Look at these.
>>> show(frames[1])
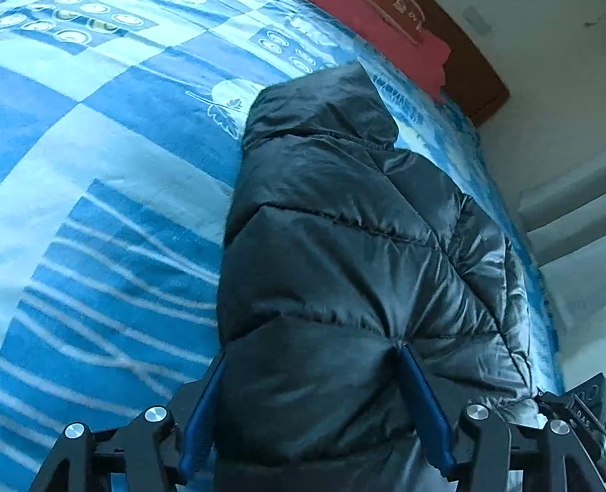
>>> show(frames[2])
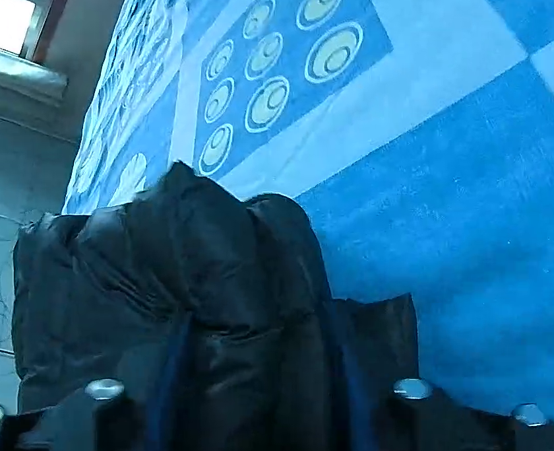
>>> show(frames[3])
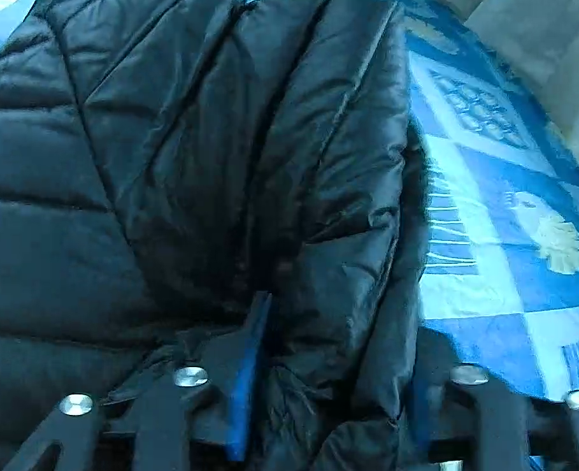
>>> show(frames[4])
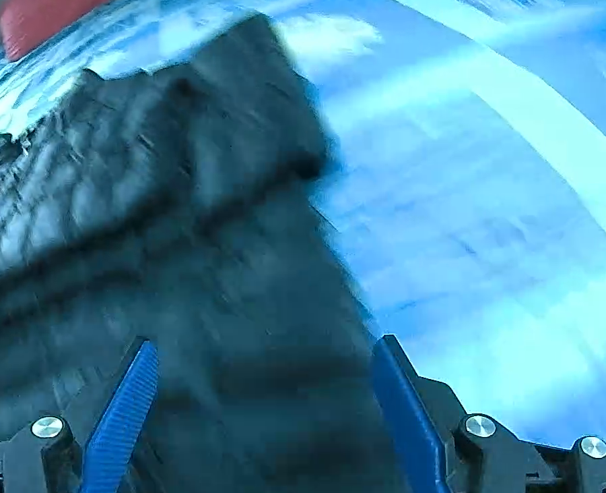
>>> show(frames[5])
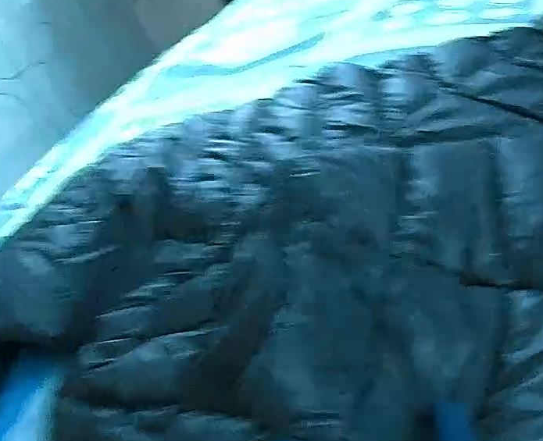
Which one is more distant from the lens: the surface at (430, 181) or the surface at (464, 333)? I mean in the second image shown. surface at (430, 181)
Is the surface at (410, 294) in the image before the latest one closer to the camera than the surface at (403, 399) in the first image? No
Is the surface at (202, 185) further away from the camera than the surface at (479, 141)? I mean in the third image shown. No
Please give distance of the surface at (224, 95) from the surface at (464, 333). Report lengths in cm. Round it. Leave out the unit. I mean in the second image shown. 23
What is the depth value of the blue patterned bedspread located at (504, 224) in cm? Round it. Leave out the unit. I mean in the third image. 35
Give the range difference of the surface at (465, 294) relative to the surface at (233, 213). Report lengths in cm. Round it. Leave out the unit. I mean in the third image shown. 14
